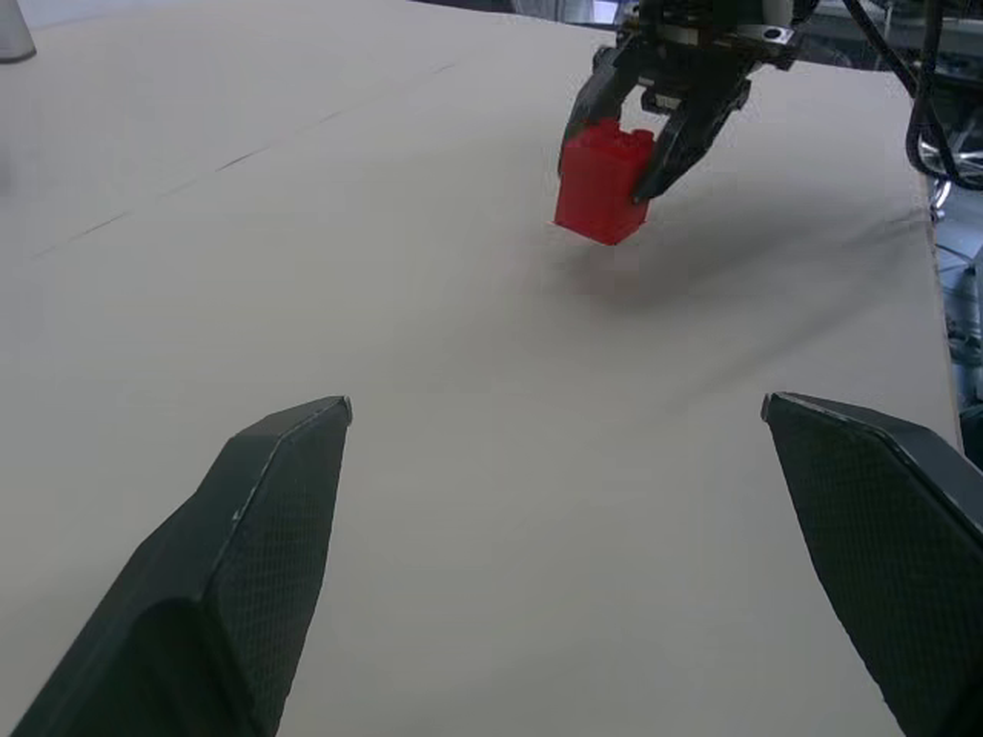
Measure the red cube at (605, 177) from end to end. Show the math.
True size ≈ 5.6 cm
Opposite edges: (598, 240), (612, 118)
Apparent size = √((612 - 598)² + (240 - 118)²) = 123 px
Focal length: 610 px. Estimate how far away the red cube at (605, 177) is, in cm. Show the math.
Depth = focal length × true size / apparent size = 610 × 5.6 / 123 = 27.8 cm
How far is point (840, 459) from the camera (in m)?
0.081
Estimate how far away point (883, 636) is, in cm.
7.2
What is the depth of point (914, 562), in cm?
6.7
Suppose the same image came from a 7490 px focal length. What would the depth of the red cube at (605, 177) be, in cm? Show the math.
Depth = focal length × true size / apparent size = 7490 × 5.6 / 123 = 341.0 cm
